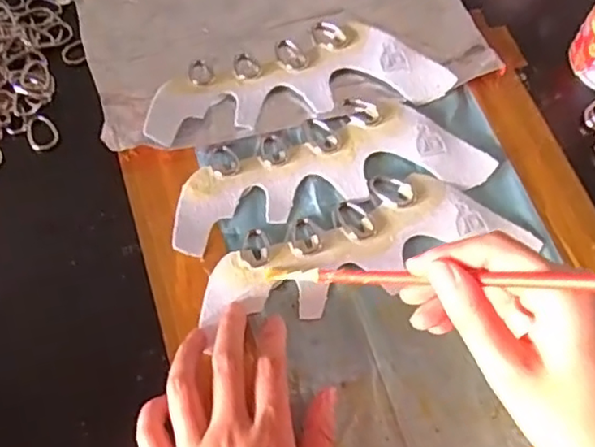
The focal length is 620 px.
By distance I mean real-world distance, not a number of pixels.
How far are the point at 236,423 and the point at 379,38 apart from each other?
30.1 centimetres

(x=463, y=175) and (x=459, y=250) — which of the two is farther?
(x=463, y=175)

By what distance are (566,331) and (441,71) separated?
0.255 metres

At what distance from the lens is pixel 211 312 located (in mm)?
372

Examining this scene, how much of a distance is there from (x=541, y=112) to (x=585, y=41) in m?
0.062

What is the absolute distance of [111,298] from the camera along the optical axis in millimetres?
376

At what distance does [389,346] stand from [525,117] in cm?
20.2

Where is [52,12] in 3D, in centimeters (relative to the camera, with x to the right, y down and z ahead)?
(-18.6, -16.0, 46.6)

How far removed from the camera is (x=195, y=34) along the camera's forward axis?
18.60 inches

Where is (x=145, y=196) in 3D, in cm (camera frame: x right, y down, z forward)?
(-10.0, -1.8, 40.7)

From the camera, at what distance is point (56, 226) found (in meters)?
0.398

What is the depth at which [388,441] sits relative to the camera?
34.5 centimetres

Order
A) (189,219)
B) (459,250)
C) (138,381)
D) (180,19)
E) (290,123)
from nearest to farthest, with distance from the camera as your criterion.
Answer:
1. (459,250)
2. (138,381)
3. (189,219)
4. (290,123)
5. (180,19)

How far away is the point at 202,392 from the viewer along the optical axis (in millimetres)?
325

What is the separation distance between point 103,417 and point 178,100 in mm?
214

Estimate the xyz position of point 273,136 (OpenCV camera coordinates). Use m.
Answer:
(-0.017, -0.061, 0.432)

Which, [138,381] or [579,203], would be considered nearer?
[138,381]

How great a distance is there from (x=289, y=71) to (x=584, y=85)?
225mm

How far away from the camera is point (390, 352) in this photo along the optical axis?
1.213 ft

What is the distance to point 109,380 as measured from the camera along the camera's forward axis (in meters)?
0.355

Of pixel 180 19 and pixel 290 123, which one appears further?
pixel 180 19

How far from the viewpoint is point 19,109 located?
42.7 centimetres

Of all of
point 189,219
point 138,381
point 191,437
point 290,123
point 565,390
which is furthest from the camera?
point 290,123
